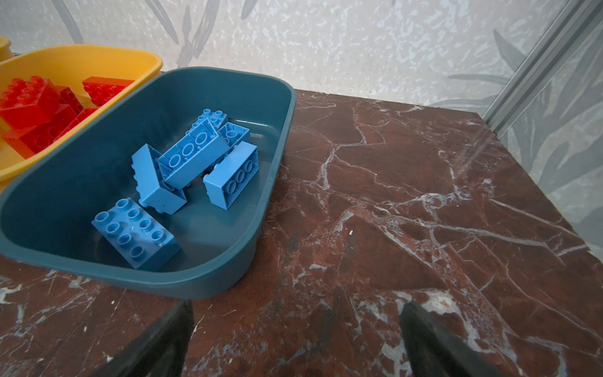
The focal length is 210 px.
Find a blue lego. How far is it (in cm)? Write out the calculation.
Location: (141, 240)
Opposite edges: (111, 208), (164, 263)
Apparent size = √((164 − 111)² + (263 − 208)²) = 76 px
Physical size ≈ 6.6 cm
Depth = focal length × physical size / apparent size = 210 × 6.6 / 76 = 18.2 cm
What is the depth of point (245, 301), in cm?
16.4
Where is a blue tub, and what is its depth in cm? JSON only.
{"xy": [76, 183], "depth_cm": 16.9}
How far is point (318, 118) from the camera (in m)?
0.334
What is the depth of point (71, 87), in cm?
30.0
